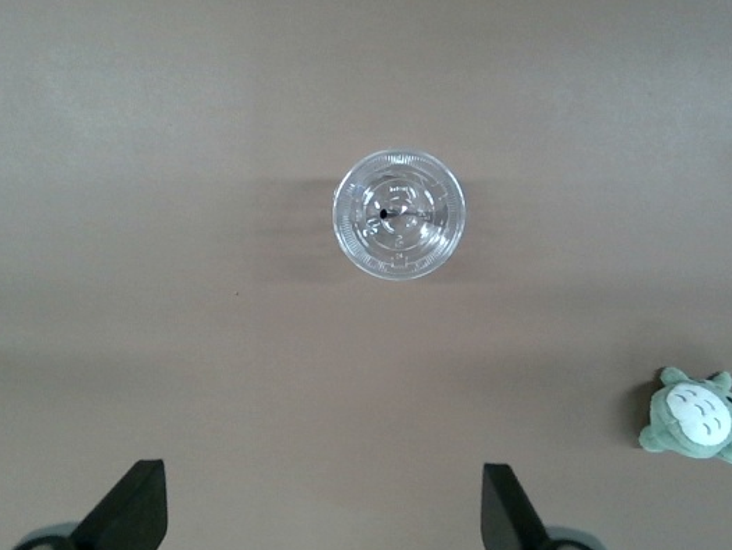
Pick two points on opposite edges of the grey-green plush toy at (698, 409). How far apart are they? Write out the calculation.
Physical size: about 7.9 cm
Edge pixels: (692, 458), (703, 380)
Size in pixels = sqrt((703 - 692)^2 + (458 - 380)^2) = 79 px
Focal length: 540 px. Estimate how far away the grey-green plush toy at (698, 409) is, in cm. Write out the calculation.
Distance from the camera = focal length * physical size / size in pixels = 540 * 7.9 / 79 = 54.0 cm
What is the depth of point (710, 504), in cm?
61.7
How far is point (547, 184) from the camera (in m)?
0.541
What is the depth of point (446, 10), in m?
0.509
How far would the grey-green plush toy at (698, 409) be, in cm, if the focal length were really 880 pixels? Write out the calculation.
Distance from the camera = focal length * physical size / size in pixels = 880 * 7.9 / 79 = 88.0 cm
